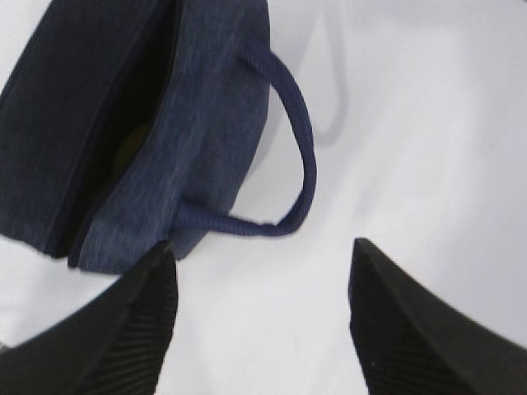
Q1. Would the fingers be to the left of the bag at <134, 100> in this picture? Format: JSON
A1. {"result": false}

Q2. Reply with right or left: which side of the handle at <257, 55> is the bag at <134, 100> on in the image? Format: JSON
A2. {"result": "left"}

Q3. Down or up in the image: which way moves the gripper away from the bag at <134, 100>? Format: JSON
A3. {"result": "down"}

